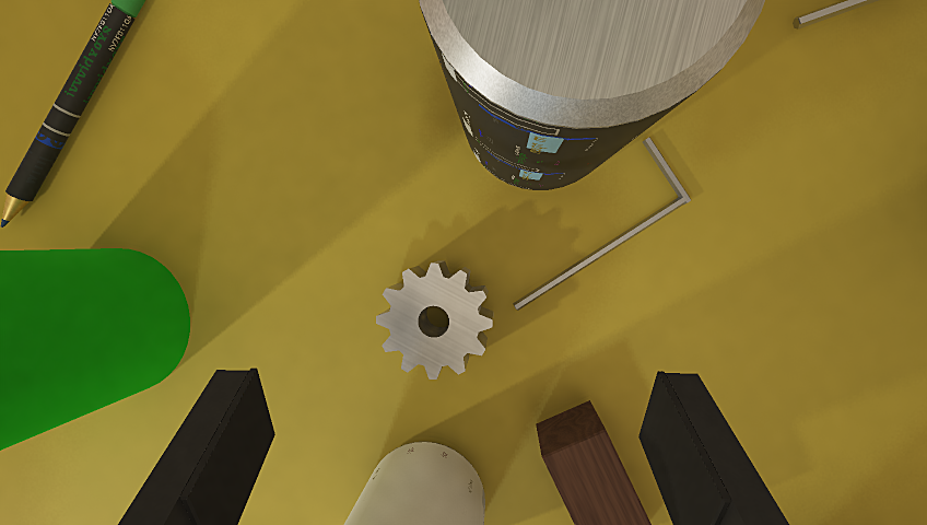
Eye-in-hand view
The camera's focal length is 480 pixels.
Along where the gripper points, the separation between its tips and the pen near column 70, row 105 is 0.137m.
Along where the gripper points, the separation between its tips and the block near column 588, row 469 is 0.031m.
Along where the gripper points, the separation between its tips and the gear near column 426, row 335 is 0.068m.
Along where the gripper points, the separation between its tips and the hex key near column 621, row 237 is 0.096m.
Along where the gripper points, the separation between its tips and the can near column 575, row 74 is 0.007m.
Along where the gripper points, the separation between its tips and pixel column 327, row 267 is 0.102m.
